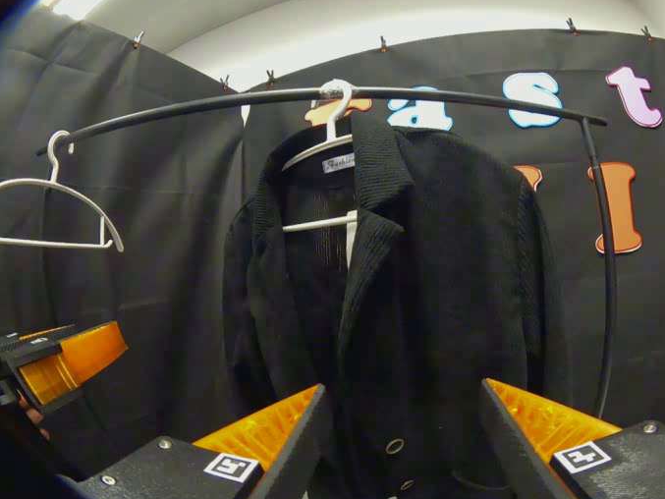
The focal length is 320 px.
From where the camera sits, does the point at (x=389, y=96) lie nearer than the point at (x=379, y=18)? yes
Nearer to camera: the point at (x=211, y=141), or the point at (x=246, y=68)? Answer in a sentence. The point at (x=211, y=141) is nearer.
From the camera, how far is the point at (x=408, y=110)? Report lengths in cm. Answer in a sentence. I'd say 99 centimetres.
Camera-to-point at (x=415, y=215) range? Report lengths in cm. Tell me briefly. Roughly 26 centimetres from the viewpoint.
How far off is the point at (x=508, y=282) from whoever took this picture? Report lengths in cm. Tell me briefly. 22 centimetres.
what's the real distance the point at (x=379, y=18) to the point at (x=415, y=215)
Report lengths in cm. Answer in a sentence. That's roughly 146 centimetres.
